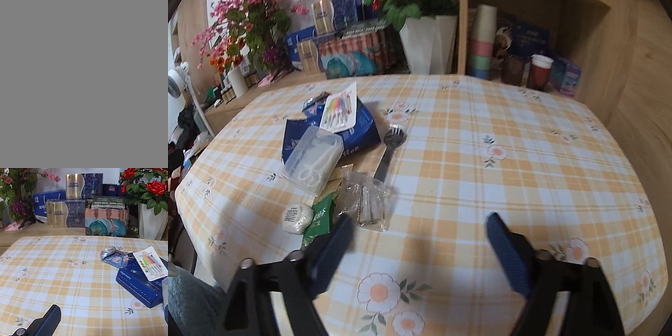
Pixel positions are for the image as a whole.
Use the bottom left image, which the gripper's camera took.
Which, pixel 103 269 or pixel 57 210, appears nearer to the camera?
pixel 103 269

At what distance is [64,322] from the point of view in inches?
8.92

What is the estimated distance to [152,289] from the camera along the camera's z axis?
9.08 inches

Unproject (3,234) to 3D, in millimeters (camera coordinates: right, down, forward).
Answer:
(-614, -147, 827)

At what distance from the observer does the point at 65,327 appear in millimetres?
217

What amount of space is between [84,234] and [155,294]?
50.1 centimetres

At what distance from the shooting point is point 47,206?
0.78 m

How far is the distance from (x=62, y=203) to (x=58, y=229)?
16.1 cm

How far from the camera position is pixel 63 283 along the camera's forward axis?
12.75 inches

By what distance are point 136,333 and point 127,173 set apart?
0.56 metres

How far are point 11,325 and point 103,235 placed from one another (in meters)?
0.51

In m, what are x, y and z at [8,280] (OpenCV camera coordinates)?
(-0.241, 0.078, 0.344)

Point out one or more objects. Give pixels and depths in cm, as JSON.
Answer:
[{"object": "crumpled foil wrapper", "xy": [112, 256], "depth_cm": 40.3}]

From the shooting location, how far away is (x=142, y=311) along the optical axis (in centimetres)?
23.1

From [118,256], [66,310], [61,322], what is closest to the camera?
[61,322]

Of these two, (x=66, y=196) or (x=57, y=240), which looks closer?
(x=57, y=240)

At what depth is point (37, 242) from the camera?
0.56 m

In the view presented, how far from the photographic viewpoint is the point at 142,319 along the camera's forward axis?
21.5 centimetres
